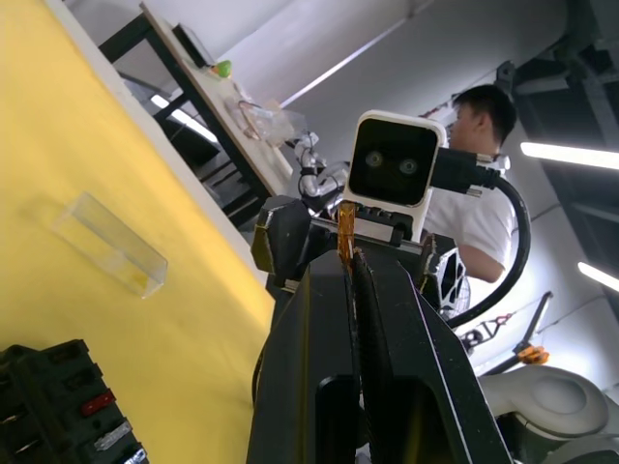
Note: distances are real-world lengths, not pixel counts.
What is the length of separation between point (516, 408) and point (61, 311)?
13.94 inches

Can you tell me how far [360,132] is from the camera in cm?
20.0

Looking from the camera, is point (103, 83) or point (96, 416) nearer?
point (96, 416)

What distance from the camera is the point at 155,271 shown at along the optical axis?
0.325m

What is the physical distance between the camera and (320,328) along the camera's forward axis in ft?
0.210

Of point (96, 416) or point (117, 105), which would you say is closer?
point (96, 416)

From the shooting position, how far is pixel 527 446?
29.4cm

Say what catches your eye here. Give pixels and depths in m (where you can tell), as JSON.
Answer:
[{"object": "small olive-brown fuse", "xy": [345, 233], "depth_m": 0.101}, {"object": "clear cover", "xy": [109, 245]}]

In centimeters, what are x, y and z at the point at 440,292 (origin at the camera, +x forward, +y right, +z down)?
(15.3, 5.3, 2.4)

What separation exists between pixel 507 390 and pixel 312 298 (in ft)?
1.132

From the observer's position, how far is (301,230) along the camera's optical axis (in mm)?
184

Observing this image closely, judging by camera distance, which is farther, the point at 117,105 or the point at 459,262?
the point at 117,105

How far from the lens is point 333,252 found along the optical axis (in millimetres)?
90

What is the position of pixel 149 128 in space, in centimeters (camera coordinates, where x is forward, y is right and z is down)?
(59.9, -25.3, -16.5)

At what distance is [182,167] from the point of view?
622mm

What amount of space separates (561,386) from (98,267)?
1.260ft

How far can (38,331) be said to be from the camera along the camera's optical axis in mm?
215

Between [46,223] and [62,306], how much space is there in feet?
0.225
